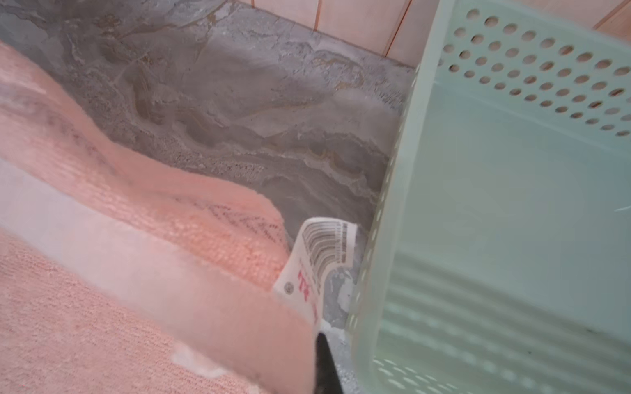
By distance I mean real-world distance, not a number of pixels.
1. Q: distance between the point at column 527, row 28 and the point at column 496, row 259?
about 16.8 cm
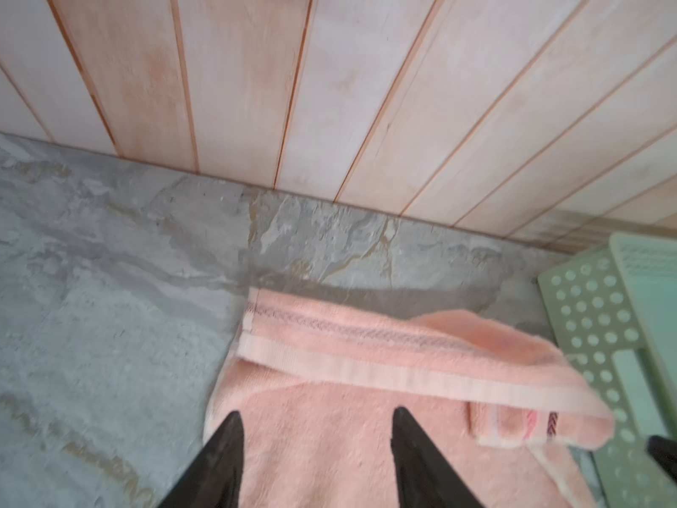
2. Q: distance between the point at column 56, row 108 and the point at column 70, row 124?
about 1.3 cm
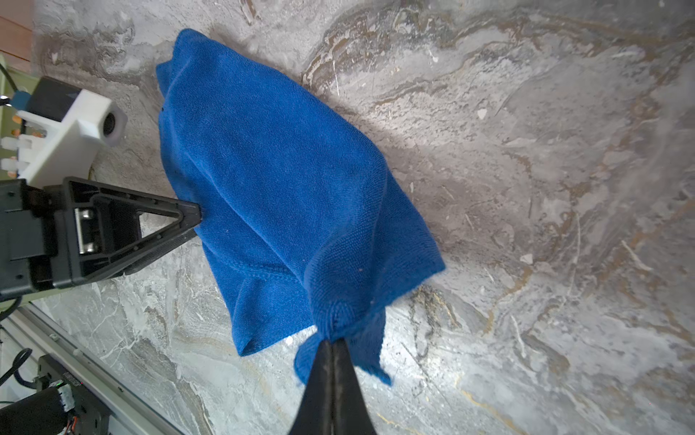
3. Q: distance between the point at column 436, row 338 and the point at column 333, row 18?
about 23.5 cm
